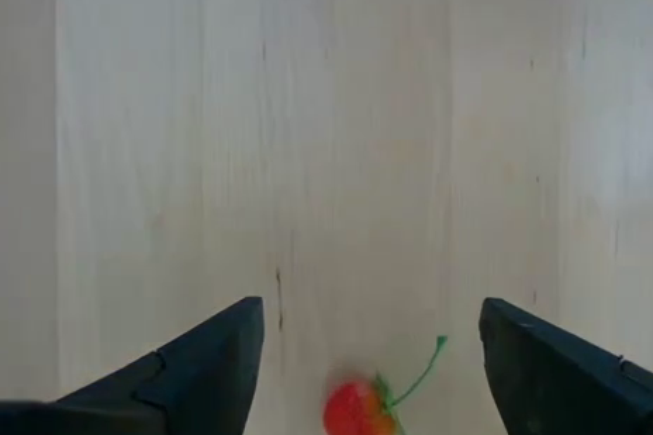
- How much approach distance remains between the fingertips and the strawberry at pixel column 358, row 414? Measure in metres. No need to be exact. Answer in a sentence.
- The strawberry at pixel column 358, row 414 lies ahead of the gripper tips, along the gripper axis, by 0.04 m.
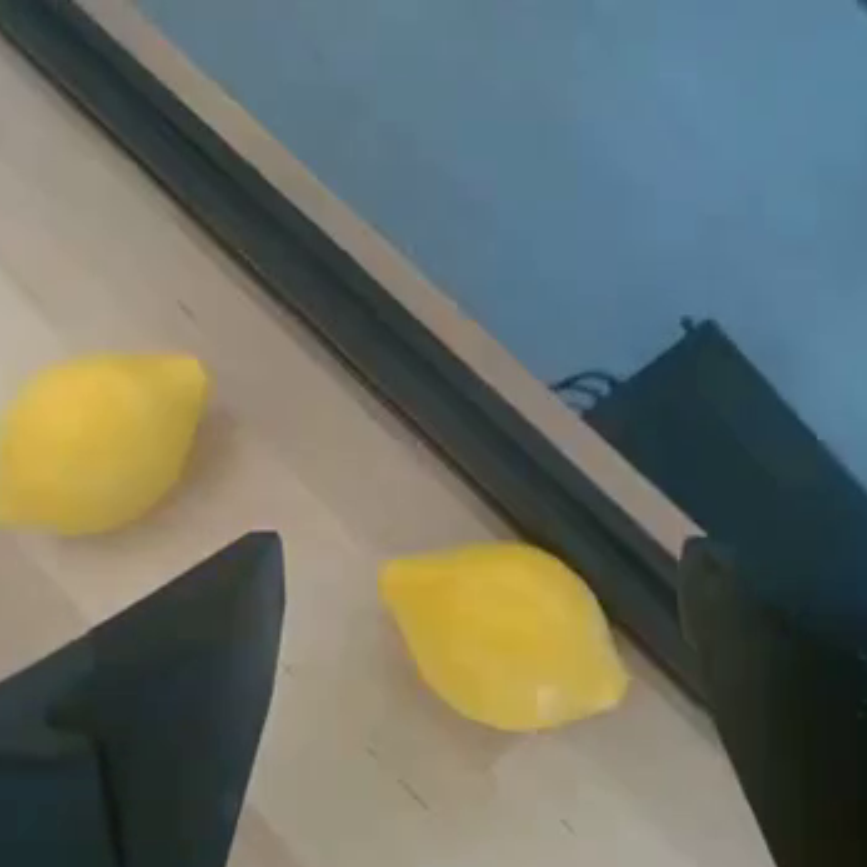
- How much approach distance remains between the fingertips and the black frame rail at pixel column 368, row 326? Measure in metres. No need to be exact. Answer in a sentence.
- The black frame rail at pixel column 368, row 326 lies ahead of the gripper tips, along the gripper axis, by 0.13 m.
